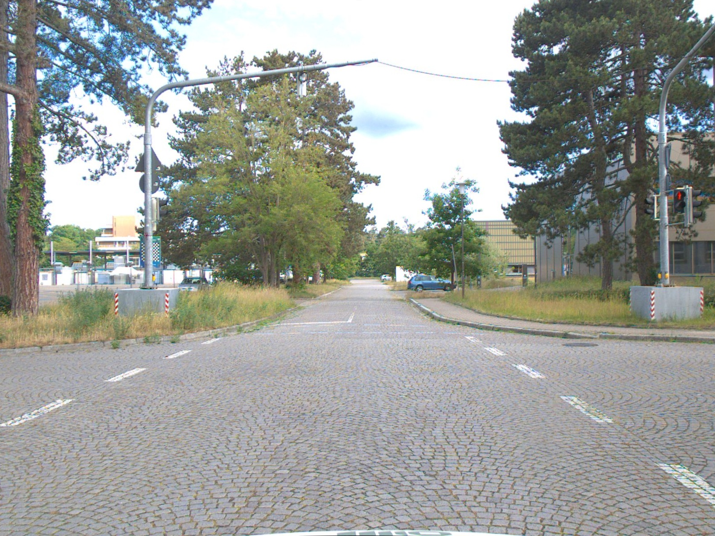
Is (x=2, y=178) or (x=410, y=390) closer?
(x=410, y=390)

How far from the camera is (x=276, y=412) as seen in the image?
7.86m

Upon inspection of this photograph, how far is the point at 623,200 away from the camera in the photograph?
3204 centimetres

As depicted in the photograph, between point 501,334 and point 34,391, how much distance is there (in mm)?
12076

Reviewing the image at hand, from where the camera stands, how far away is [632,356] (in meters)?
12.8

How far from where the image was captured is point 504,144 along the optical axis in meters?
38.8

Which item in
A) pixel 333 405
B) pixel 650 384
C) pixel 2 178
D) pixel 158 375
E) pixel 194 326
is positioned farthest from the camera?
pixel 2 178

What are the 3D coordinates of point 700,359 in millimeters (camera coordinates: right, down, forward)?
(5792, 1471, 12191)

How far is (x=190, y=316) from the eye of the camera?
18.3 metres

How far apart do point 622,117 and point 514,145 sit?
267 inches

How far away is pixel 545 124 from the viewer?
3291 centimetres

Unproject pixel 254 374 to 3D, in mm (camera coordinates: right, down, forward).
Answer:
(-1589, 1557, 11115)

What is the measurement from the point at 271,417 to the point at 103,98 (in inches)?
702

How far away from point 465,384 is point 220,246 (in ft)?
166

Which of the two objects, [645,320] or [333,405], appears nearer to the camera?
[333,405]

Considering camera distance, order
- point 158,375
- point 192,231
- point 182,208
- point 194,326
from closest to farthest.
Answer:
point 158,375 → point 194,326 → point 182,208 → point 192,231

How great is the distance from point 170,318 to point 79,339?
292 cm

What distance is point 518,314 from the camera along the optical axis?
23.8m

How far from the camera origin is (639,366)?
1144 centimetres

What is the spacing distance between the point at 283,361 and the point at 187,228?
165 ft

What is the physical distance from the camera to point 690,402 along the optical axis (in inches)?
328

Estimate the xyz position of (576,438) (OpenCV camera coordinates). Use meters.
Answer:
(1.98, 1.47, 6.55)

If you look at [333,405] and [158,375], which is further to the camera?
[158,375]
